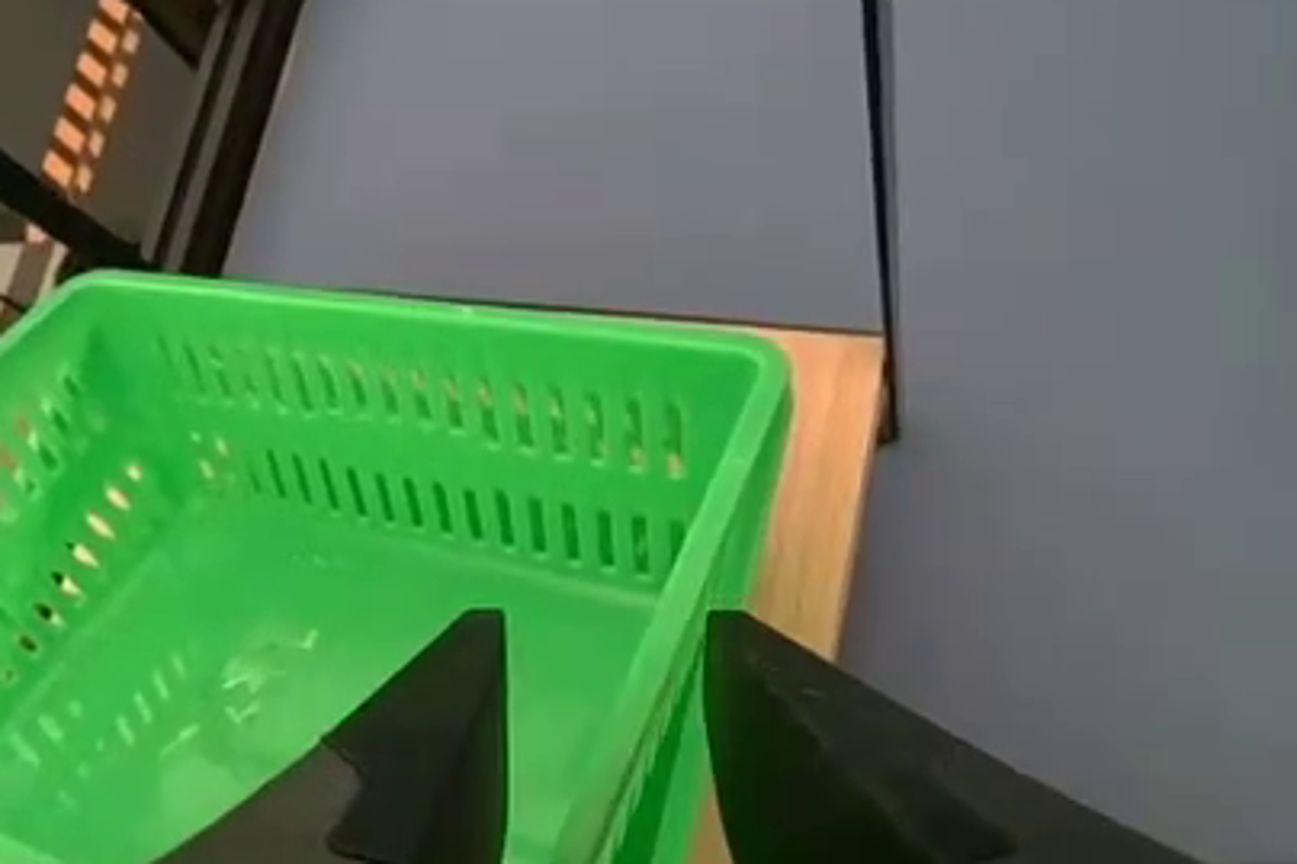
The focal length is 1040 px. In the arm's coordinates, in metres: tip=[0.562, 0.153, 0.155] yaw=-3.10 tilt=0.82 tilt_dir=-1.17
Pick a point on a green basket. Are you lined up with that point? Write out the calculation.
Green basket: pixel (229, 589)
Spot straight below the gripper: (783, 809)
Error right in the picture ≈ -0.100 m
Error up in the picture ≈ 0.040 m
Picture right, in the arm's axes = (cos(yaw), sin(yaw)) = (cos(-3.10), sin(-3.10)) = (-0.999, -0.042)
Picture up, in the arm's axes = (-sin(yaw), cos(yaw)) = (0.042, -0.999)
Move = error right * picture right + error up * picture up = -0.100 * (-0.999, -0.042) + 0.040 * (0.042, -0.999) = (0.102, -0.036) m
New position = tip + move = (0.562, 0.153) + (0.102, -0.036) = (0.664, 0.117) m
Distance to move = sqrt(0.102^2 + (-0.036)^2) = 0.108 m
Lined up (within 0.02 m)? 0.108 >= 0.02, so no
